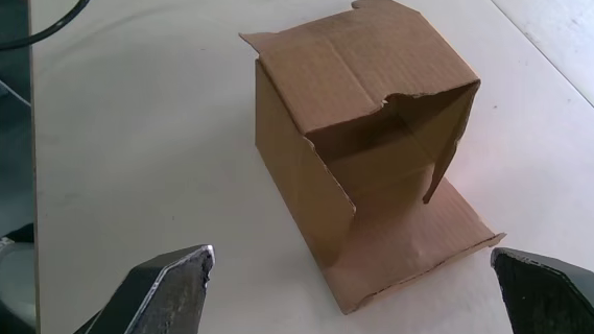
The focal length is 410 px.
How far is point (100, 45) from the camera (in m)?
0.27
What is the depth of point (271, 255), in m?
0.21
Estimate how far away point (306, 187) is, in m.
0.19
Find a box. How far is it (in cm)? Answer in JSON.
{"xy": [365, 94], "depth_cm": 18.4}
